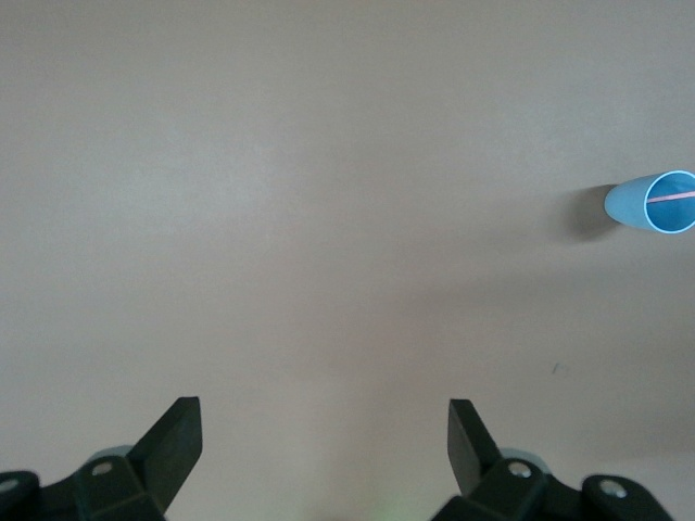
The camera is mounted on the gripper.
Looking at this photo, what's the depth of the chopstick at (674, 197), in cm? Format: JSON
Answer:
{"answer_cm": 56.2}
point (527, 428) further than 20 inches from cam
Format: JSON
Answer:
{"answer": true}
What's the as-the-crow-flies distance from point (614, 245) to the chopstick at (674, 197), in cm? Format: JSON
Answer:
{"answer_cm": 10.2}
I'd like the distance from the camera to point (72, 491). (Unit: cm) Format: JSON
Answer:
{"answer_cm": 10.0}
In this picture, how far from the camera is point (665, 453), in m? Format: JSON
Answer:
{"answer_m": 0.686}
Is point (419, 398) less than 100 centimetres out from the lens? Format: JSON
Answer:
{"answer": true}
